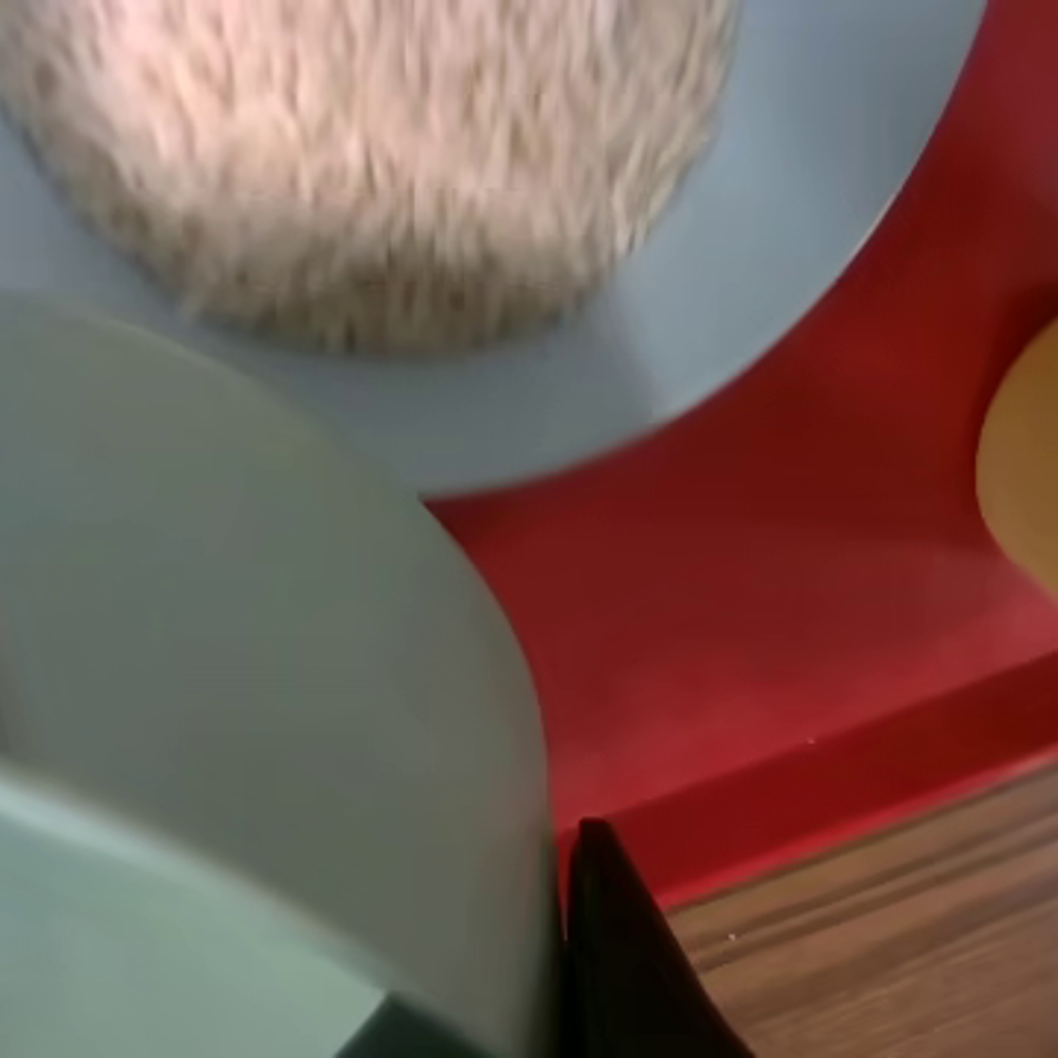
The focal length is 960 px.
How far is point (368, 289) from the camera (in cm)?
13.8
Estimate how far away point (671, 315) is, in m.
0.15
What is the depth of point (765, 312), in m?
0.15
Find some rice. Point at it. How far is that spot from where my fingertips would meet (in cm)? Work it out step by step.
Where the fingertips would meet: pixel (551, 869), depth ≈ 9.5 cm
Rice: pixel (377, 171), depth ≈ 13.1 cm
Forward = object depth - fingertip depth = 13.1 - 9.5 = 3.6 cm
Right of the fingertips ≈ -2.4 cm
Down from the fingertips ≈ -8.3 cm
Distance = √(forward² + right² + down²) = √(3.6² + (-2.4)² + (-8.3)²) = 9.4 cm
